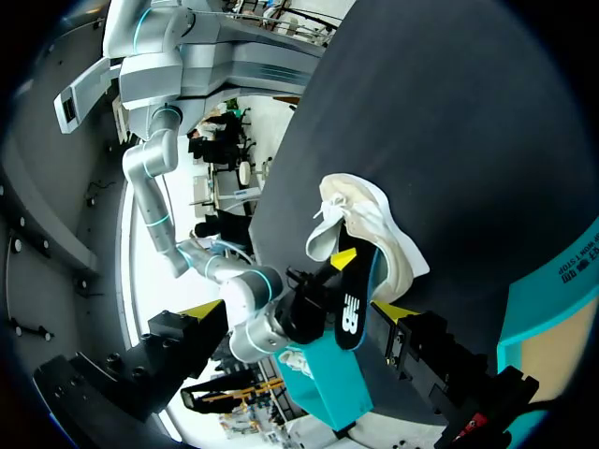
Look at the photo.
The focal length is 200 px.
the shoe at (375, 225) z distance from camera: 1.0 feet
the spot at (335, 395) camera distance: 1.2 feet
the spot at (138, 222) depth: 9.1 feet
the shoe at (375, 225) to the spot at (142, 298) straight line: 11.6 feet
